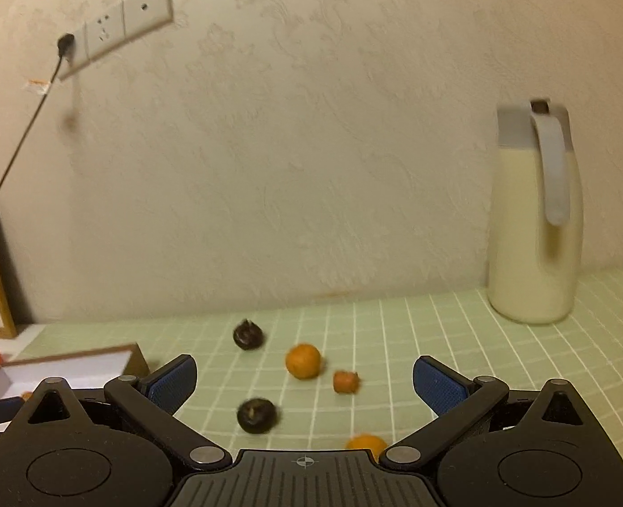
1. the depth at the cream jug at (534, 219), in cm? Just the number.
31.3
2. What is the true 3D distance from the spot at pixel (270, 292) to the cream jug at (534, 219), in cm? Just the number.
39.8
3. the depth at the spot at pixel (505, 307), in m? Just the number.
0.380
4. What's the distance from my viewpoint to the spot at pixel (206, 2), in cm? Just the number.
38.4
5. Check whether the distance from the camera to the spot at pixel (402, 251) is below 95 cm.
Yes
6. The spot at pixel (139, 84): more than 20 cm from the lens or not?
Yes
